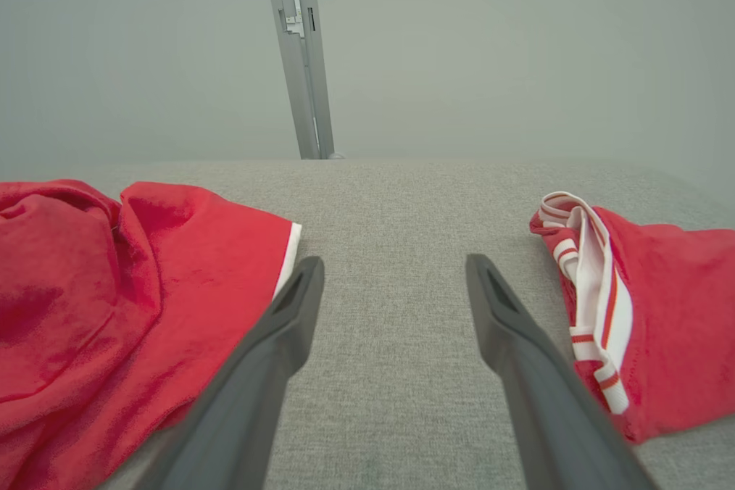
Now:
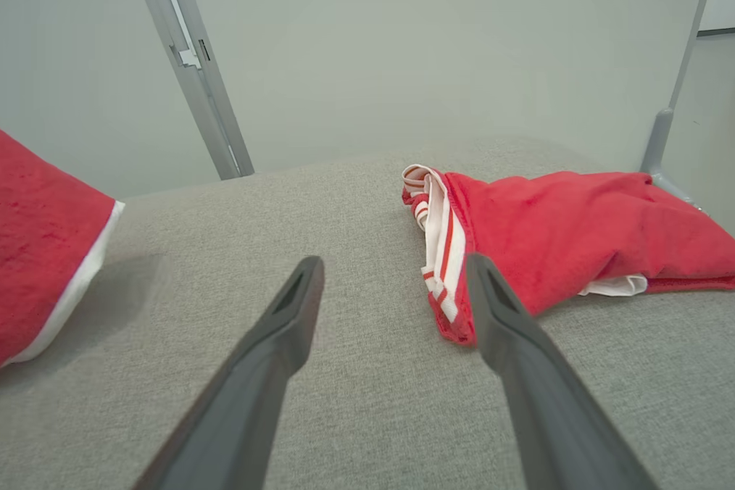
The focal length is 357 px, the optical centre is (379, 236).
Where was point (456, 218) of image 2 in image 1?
[617, 272]
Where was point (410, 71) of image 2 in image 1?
[520, 72]
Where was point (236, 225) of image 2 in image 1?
[333, 217]
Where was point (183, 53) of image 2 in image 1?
[290, 19]
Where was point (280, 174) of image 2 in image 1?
[376, 165]
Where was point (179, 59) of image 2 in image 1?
[284, 25]
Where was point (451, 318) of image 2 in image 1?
[617, 408]
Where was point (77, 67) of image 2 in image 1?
[184, 18]
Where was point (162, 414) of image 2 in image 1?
hidden
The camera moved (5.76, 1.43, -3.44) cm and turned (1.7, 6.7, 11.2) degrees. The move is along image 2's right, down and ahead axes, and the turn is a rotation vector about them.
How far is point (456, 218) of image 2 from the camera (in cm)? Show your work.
In image 1: (617, 272)
Lens distortion: small
Without the rotation = (617, 272) rotated by (-1.7, -6.7, -11.2) degrees = (565, 240)
Parallax in x = 565 - 456 = 109 px
Pixels from centre = 565 - 379 = 186 px
Depth = (focal length × move right - pixels from centre × move ahead) / parallax = (357 × 5.76 - 186 × (-3.44)) / 109 = (2056.32 - (-639.84)) / 109 = 2696.16 / 109 = 24.7 cm
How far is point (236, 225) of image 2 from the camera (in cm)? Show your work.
In image 1: (333, 217)
Lens distortion: small
Without the rotation = (333, 217) rotated by (-1.7, -6.7, -11.2) degrees = (288, 241)
Parallax in x = 288 - 236 = 52 px
Pixels from centre = 288 - 379 = -91 px
Depth = (focal length × move right - pixels from centre × move ahead) / parallax = (357 × 5.76 - (-91) × (-3.44)) / 52 = (2056.32 - 313.04) / 52 = 1743.28 / 52 = 33.5 cm
